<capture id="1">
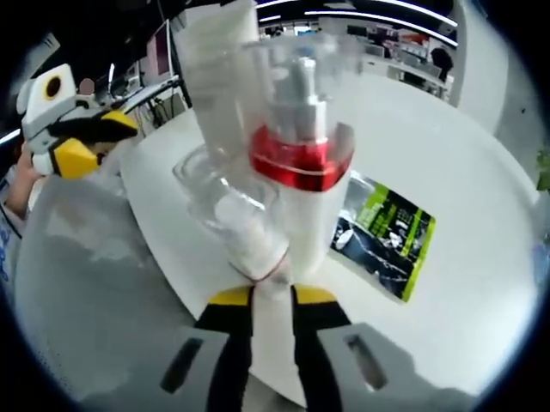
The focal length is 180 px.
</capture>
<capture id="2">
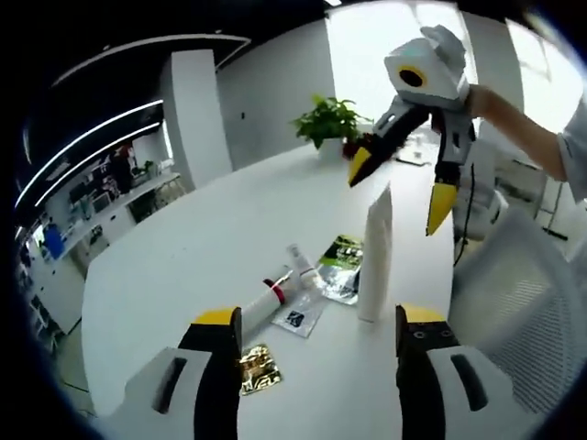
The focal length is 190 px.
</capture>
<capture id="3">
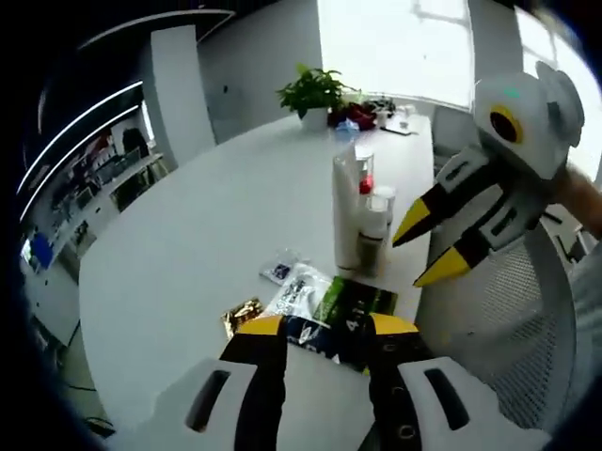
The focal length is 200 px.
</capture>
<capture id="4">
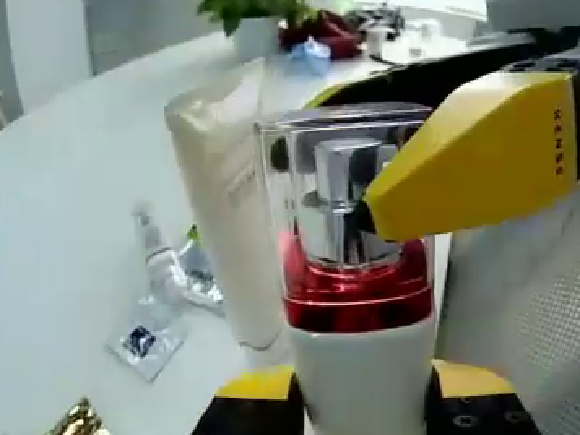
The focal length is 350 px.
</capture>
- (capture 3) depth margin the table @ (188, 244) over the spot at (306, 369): 18.3 centimeters.
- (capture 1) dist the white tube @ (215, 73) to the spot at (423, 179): 28.5 centimeters.
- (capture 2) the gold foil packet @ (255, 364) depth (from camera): 19.9 centimeters.
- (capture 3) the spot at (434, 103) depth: 152.5 centimeters.
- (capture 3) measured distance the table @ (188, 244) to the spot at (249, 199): 19.1 centimeters.
